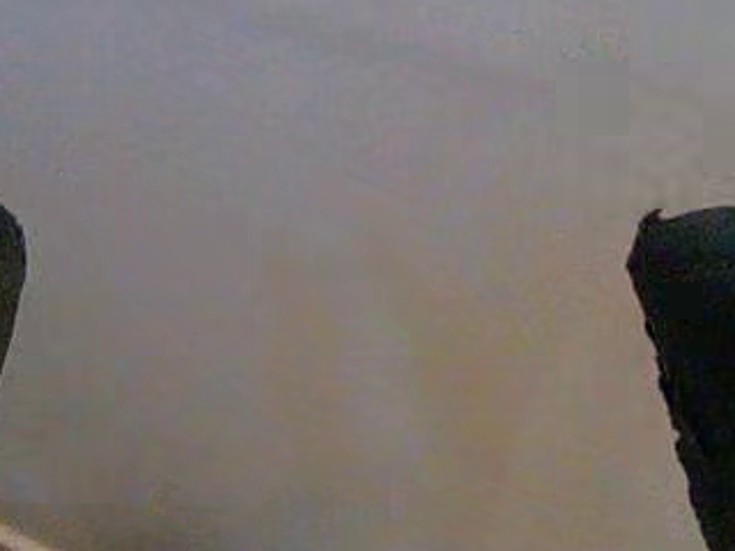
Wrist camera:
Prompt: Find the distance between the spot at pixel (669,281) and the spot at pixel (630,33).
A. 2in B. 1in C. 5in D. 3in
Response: C. 5in

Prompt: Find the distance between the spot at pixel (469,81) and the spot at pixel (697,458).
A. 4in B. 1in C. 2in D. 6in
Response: D. 6in

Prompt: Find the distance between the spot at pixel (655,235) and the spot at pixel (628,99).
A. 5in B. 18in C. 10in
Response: A. 5in

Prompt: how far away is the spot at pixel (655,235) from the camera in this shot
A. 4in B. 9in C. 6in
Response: A. 4in

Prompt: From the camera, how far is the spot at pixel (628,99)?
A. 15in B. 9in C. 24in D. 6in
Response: B. 9in

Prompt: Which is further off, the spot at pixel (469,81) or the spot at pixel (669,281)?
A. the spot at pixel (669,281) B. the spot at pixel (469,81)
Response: B. the spot at pixel (469,81)

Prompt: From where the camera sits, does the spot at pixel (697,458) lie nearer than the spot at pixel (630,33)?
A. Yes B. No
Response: A. Yes

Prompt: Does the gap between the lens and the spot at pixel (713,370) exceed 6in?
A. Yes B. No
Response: B. No

